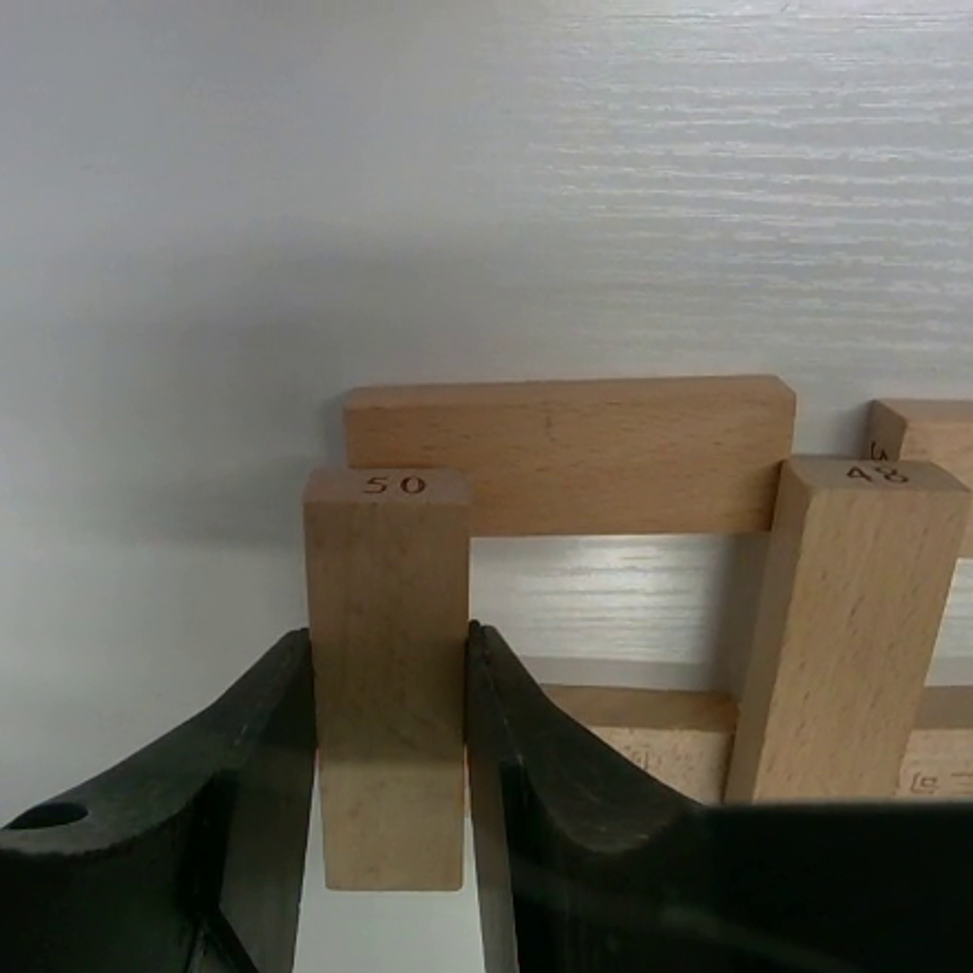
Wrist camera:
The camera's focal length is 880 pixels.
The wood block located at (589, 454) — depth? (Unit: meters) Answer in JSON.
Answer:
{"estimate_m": 0.148}
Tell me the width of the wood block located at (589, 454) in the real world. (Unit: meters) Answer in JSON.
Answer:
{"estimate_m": 0.026}
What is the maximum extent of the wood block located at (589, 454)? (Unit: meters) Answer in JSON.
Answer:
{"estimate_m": 0.074}
